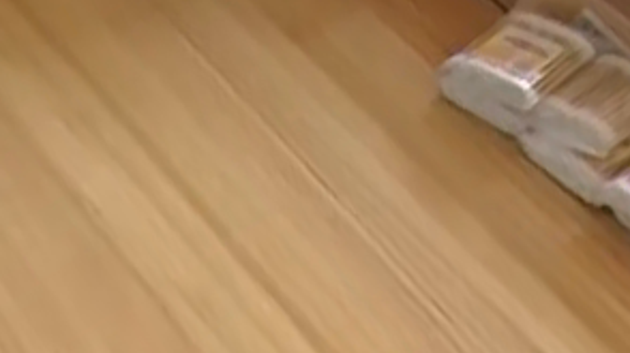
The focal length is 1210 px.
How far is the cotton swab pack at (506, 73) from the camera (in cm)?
71.1
